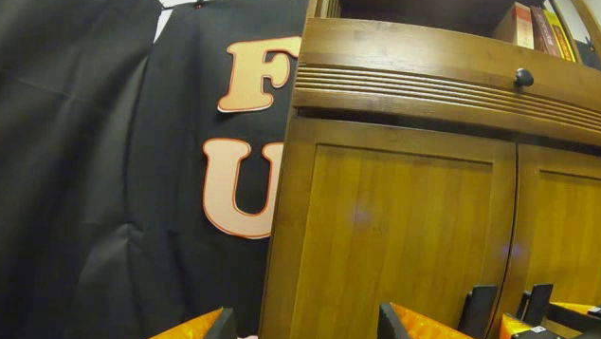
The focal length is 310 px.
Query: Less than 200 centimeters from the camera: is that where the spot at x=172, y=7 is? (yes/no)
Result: Yes
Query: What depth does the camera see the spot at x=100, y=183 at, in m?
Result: 0.756 meters
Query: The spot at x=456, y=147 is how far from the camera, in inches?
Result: 12.6 inches
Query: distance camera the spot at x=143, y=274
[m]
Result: 0.826 meters
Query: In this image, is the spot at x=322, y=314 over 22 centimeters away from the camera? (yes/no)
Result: Yes
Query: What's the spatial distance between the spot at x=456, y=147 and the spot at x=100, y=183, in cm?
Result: 88.9 centimeters
